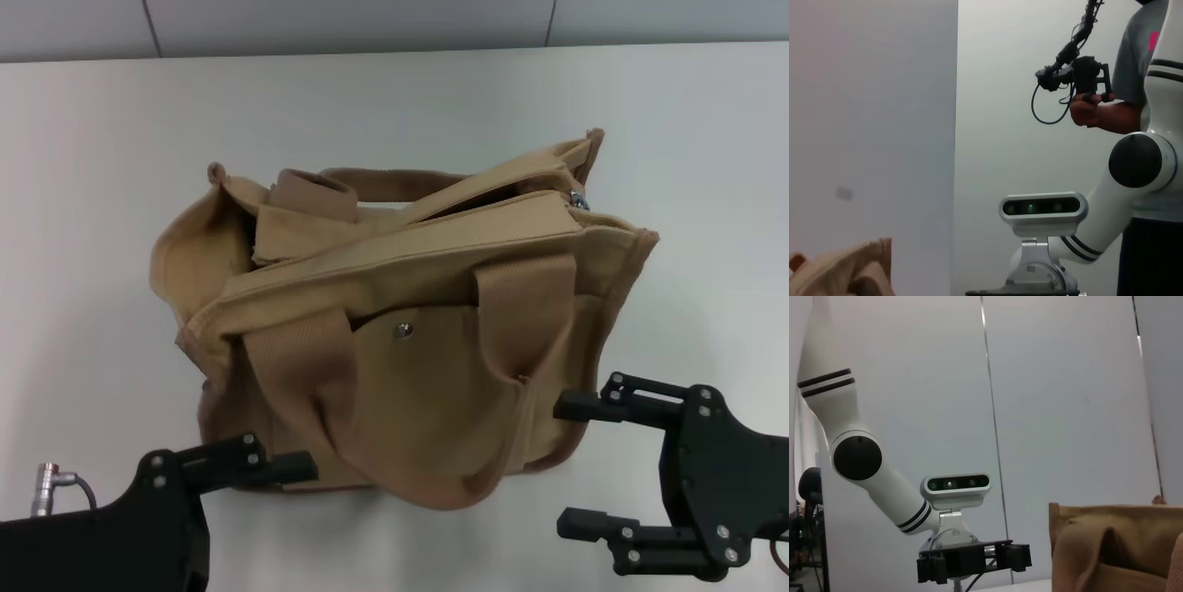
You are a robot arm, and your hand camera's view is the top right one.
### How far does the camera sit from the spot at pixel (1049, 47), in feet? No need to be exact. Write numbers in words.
Eight feet.

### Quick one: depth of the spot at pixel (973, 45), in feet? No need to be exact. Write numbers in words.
Eight feet.

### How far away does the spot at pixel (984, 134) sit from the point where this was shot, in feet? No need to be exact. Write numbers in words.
Seven feet.

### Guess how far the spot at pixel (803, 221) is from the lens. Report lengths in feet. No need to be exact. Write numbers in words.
Three feet.

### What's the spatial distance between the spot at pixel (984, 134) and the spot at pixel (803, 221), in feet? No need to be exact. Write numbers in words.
Five feet.

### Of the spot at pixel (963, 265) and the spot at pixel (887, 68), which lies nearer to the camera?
The spot at pixel (887, 68).

